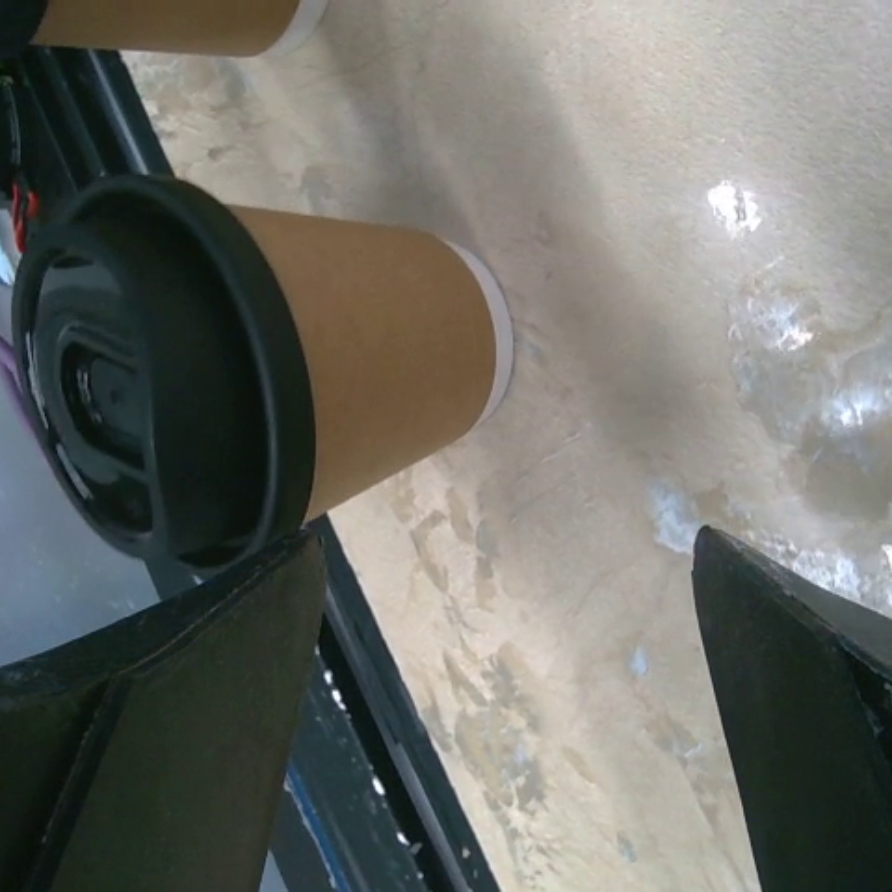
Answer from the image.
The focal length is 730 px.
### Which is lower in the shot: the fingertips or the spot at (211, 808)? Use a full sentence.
The spot at (211, 808) is lower in the shot.

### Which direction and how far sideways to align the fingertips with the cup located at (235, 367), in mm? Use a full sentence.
The left/right gap between the gripper fingers and the cup located at (235, 367) measures 49 millimetres to the left.

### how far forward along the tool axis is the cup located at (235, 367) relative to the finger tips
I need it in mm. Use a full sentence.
In the gripper's forward direction, the gap from the tips to the cup located at (235, 367) measures 16 millimetres.

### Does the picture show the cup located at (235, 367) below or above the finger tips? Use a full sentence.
In the picture, the cup located at (235, 367) is above the finger tips.

